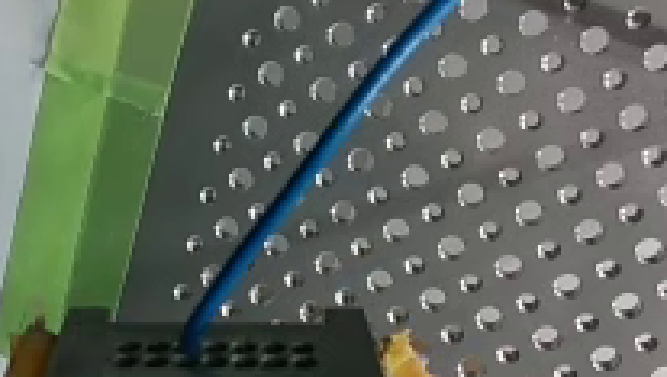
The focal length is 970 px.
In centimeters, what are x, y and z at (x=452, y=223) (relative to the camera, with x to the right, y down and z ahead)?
(4.1, 1.3, 34.9)

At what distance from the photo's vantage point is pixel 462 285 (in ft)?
1.164

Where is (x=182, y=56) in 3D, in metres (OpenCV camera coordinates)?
(-0.055, -0.049, 0.354)

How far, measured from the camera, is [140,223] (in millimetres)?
367

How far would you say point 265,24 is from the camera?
0.348m

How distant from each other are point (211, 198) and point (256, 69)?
2.04 inches

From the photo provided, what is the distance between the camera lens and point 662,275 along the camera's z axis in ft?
1.121

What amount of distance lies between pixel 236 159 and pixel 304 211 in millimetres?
31

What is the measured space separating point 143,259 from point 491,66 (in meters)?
0.146

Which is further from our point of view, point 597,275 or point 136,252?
point 136,252

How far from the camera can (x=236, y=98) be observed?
1.167 feet

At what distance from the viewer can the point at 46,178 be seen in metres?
0.370

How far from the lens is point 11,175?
373 millimetres

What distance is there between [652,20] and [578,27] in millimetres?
22

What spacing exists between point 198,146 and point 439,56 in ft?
0.303

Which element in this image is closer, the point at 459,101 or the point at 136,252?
the point at 459,101

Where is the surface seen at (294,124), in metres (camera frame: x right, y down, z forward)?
(-0.014, -0.023, 0.352)

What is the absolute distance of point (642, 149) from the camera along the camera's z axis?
0.336 meters

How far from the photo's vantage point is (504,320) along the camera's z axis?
1.155ft
